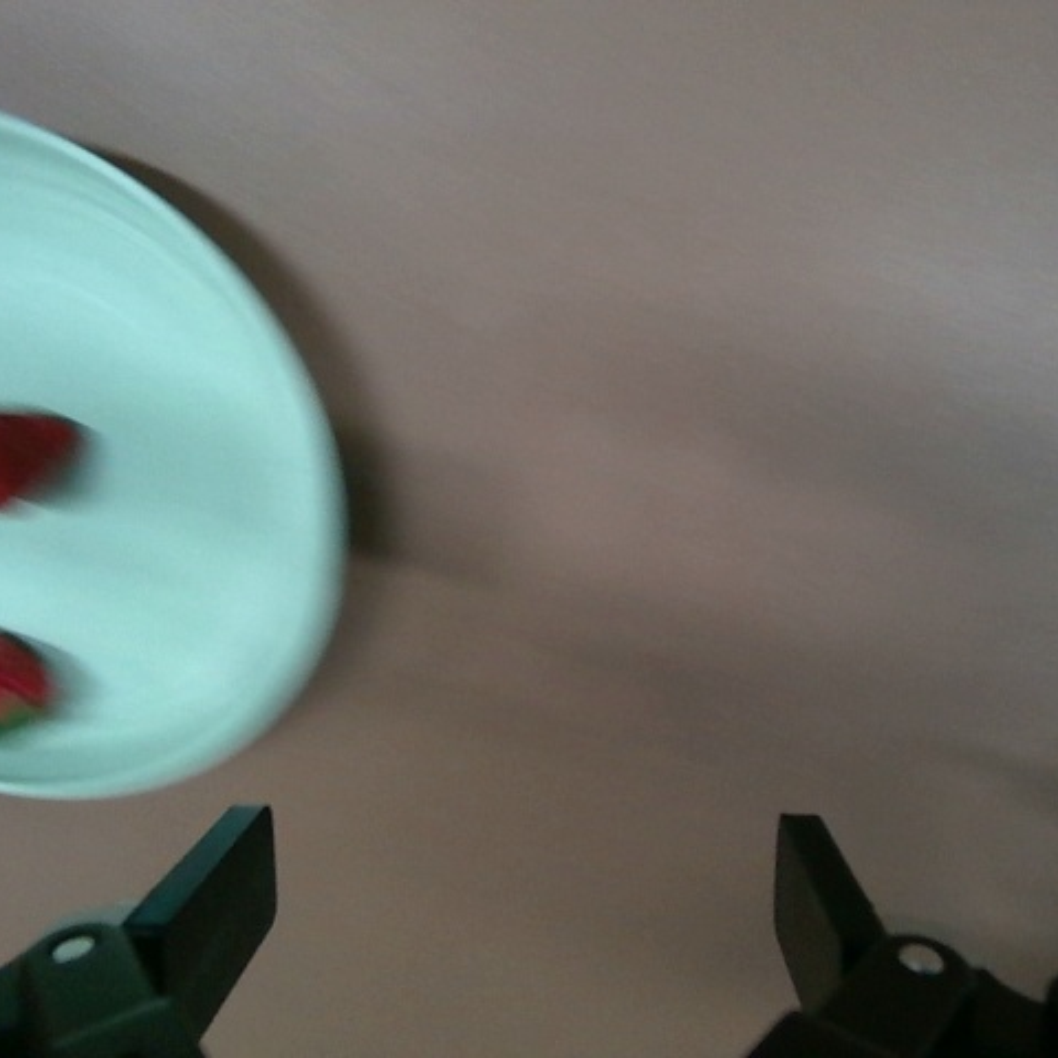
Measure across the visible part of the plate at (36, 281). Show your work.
True size: about 18.0 cm
Edge pixels: (105, 164), (105, 794)
Apparent size = 794 - 164 = 630 px
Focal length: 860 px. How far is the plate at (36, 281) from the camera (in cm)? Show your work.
Depth = focal length * true size / apparent size = 860 * 18.0 / 630 = 24.6 cm
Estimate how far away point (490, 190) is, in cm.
22.6
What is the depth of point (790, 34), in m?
0.213
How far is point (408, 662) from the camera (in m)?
0.272
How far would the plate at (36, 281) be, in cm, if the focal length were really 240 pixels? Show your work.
Depth = focal length * true size / apparent size = 240 * 18.0 / 630 = 6.9 cm
